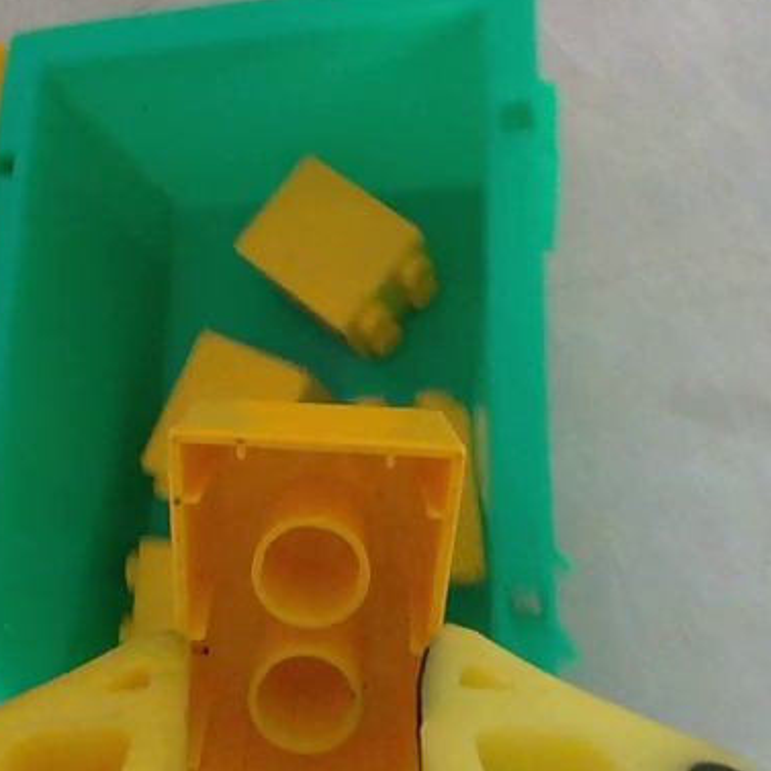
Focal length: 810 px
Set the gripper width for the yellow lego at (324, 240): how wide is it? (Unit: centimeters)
3.2 cm

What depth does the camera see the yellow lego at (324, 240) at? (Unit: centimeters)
20.4 cm

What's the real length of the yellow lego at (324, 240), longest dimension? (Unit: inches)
1.8 in

